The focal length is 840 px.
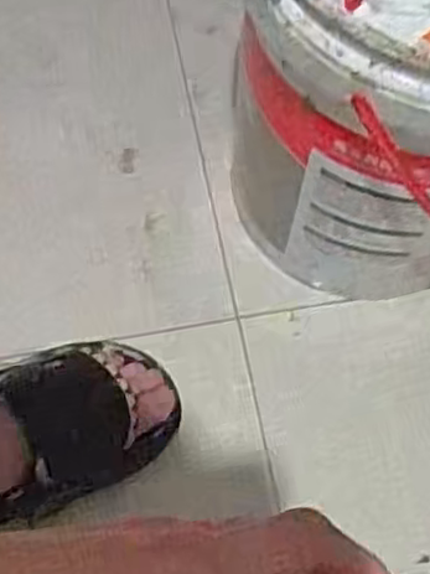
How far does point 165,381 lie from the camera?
2.477 ft

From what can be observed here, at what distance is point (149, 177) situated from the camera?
885mm

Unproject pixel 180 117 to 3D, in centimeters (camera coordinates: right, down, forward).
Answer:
(-3.4, -17.1, 86.5)

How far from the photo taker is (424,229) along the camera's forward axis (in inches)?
26.26

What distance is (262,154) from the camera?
843mm

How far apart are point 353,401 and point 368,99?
1.223 ft

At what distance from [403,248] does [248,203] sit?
215 mm

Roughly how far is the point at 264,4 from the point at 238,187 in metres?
0.354

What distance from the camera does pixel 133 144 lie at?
34.86 inches

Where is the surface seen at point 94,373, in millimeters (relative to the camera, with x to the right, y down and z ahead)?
(-105, 77, 739)

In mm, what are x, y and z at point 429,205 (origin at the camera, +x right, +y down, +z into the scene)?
(162, -61, 634)

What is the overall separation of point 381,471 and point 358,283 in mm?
183

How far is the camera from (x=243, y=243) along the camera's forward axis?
83.6 cm

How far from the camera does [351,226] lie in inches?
27.56

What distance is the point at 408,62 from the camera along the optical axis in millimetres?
499

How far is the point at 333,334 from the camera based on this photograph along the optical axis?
829 millimetres
